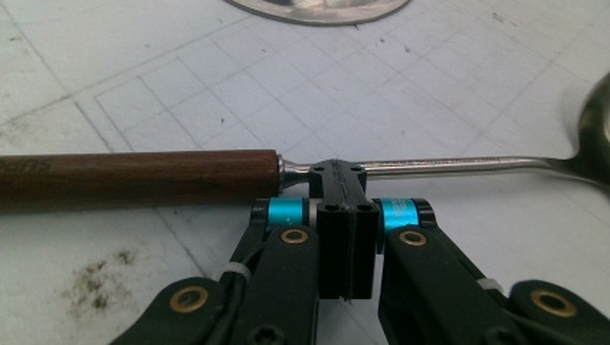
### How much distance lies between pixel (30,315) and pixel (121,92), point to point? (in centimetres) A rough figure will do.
9 centimetres.

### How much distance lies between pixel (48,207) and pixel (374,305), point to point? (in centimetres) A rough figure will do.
11 centimetres.

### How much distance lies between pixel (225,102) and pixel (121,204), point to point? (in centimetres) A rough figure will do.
6 centimetres.

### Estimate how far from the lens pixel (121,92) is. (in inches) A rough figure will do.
5 inches.

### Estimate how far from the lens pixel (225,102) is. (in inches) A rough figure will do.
5 inches.

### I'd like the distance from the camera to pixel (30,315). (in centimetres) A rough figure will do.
9 centimetres.

